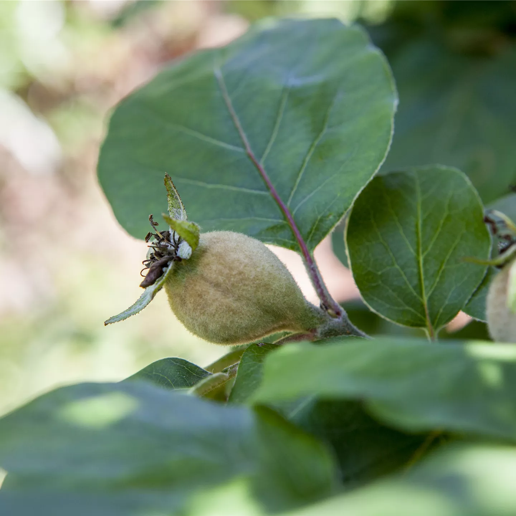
### Compute the norm of the vector from the fuzzy green quince fruit @ 237,291 to the light green leaf @ 255,132. Report lengths in inches.
Around 1.8 inches

### how big is the fuzzy green quince fruit @ 237,291 lengthwise
Report lengths in inches.
Around 1.2 inches

### I'd like to know the width of the fuzzy green quince fruit @ 237,291. Report lengths in inches.
Around 0.8 inches

### distance camera the light green leaf @ 255,132
Report lengths in inches.
Around 7.8 inches

